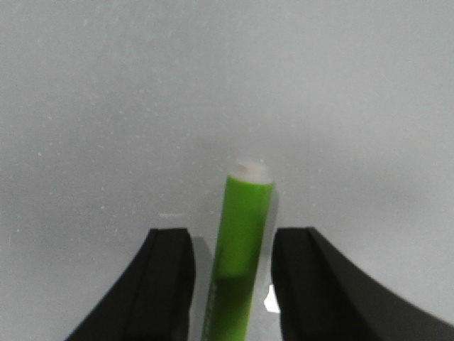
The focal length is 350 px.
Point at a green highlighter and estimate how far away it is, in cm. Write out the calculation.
Position in the image: (250, 185)
Edges: (215, 249), (258, 257)
Apparent size = √((258 - 215)² + (257 - 249)²) = 44 px
Actual size ≈ 1.4 cm
Distance = focal length · actual size / apparent size = 350 · 1.4 / 44 = 11.1 cm
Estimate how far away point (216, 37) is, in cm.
11.9
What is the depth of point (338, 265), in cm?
8.6
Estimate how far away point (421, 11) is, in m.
0.12
